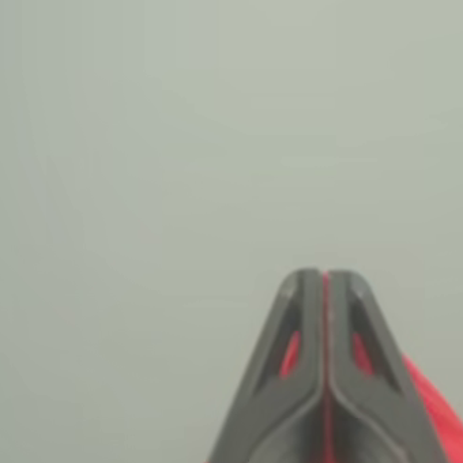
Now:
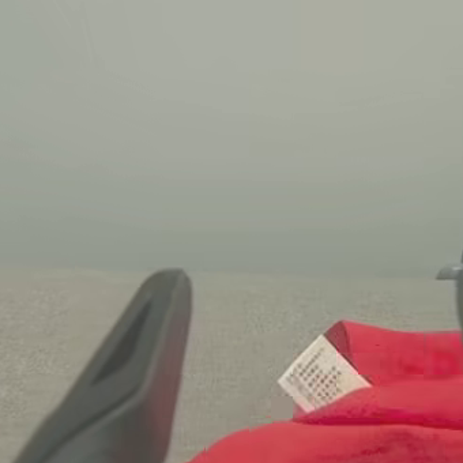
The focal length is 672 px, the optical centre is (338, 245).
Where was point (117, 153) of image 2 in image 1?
out of view
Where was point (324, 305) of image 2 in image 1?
out of view
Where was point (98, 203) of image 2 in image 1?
out of view
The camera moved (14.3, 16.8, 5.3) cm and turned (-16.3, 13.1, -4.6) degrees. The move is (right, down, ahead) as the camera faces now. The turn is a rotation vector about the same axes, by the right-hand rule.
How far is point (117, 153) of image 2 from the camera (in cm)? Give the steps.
Match in image 1: out of view, so can't triangulate
Depth ≈ 67.4 cm
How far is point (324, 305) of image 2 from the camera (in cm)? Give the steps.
Match in image 1: out of view, so can't triangulate
Depth ≈ 41.2 cm
